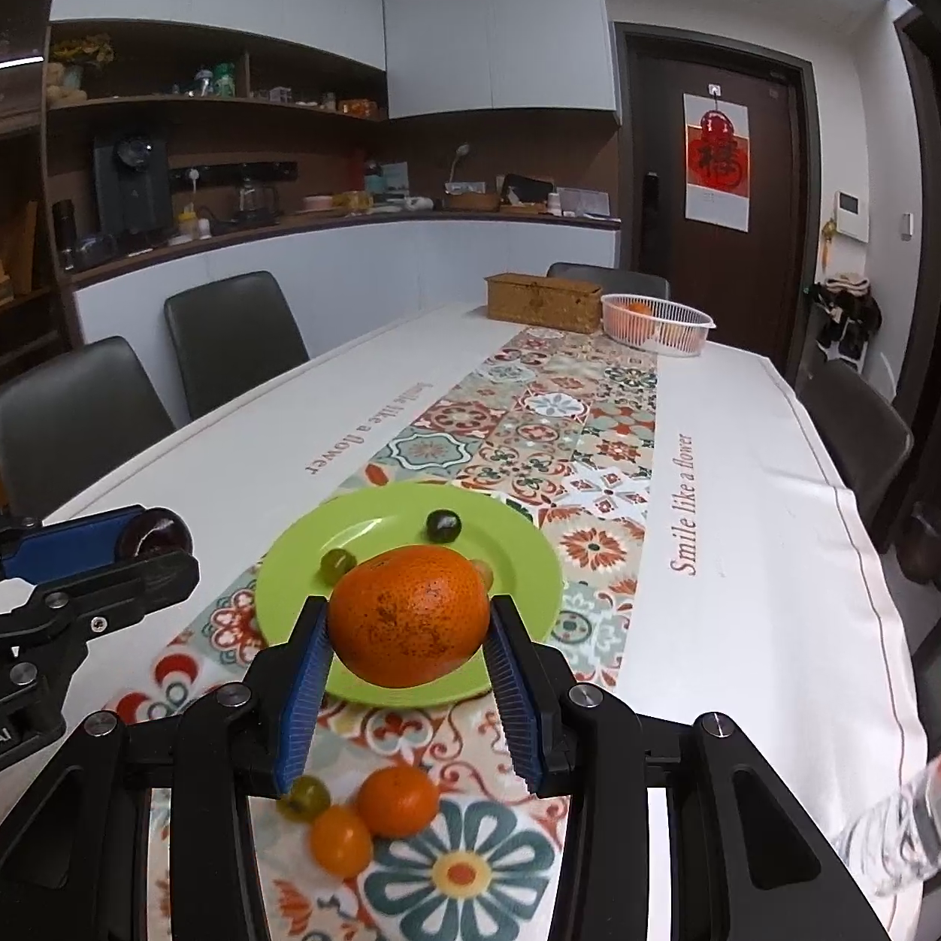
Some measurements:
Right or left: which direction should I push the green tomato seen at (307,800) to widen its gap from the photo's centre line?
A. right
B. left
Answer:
B. left
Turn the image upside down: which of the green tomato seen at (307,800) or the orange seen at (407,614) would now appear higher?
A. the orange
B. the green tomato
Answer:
B. the green tomato
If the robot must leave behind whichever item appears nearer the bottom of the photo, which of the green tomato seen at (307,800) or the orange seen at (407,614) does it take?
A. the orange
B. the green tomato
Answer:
A. the orange
